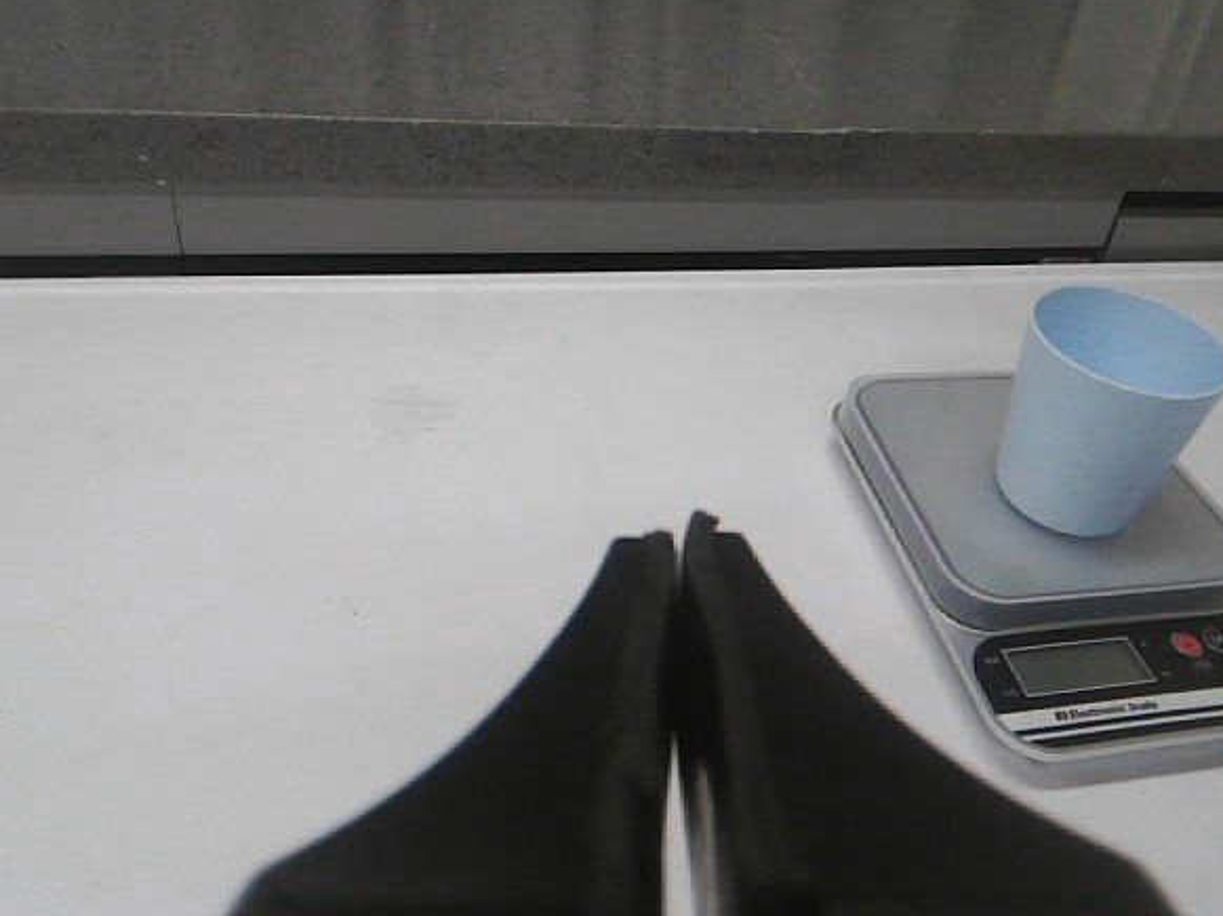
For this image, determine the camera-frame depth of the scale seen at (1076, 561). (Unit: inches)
16 in
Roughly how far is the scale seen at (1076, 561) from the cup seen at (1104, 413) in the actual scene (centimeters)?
7 cm
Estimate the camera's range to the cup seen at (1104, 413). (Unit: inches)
15 in
